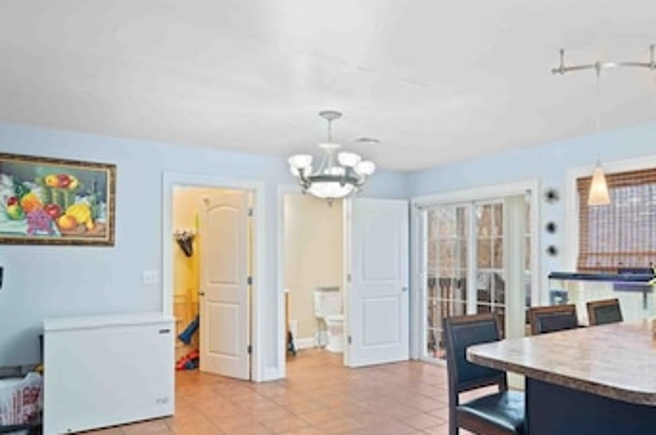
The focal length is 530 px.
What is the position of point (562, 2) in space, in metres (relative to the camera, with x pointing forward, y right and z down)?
(2.13, 0.97, -0.87)

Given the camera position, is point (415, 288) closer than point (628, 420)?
No

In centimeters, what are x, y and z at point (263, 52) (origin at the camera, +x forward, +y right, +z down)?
(283, -30, -82)

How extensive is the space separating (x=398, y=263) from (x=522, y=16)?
4240mm

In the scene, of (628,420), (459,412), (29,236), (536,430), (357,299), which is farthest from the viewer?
(357,299)

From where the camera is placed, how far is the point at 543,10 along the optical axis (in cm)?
220

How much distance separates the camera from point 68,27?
2674 mm

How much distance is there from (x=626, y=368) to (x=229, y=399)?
3.80 m

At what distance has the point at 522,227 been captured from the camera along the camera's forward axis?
497 centimetres

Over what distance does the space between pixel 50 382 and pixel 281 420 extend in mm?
1649

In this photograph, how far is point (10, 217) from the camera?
14.9 ft

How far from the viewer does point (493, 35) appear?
2477 mm

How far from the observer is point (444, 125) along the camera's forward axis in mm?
4152

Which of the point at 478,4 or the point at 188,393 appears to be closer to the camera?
the point at 478,4

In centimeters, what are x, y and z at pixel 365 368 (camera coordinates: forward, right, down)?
(584, 45, 173)

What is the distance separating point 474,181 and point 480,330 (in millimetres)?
3204

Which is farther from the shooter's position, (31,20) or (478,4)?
(31,20)

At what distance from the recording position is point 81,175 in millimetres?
4796

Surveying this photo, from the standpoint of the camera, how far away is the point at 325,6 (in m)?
2.30

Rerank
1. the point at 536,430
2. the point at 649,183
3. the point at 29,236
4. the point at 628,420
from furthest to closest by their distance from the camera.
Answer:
the point at 29,236 > the point at 649,183 > the point at 536,430 > the point at 628,420

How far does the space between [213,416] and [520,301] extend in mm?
2989

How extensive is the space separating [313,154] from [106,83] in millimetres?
2273

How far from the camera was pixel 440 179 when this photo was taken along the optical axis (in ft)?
19.8
